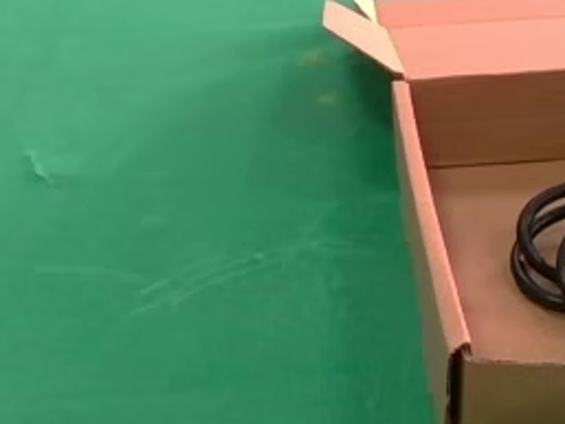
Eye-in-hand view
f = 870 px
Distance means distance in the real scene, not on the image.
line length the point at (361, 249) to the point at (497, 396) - 13.8 centimetres
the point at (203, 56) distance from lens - 58.6 centimetres
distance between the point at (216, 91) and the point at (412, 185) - 23.5 centimetres
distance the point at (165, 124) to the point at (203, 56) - 8.5 centimetres
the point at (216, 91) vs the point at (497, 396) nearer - the point at (497, 396)
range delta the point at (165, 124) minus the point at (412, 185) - 18.0 centimetres
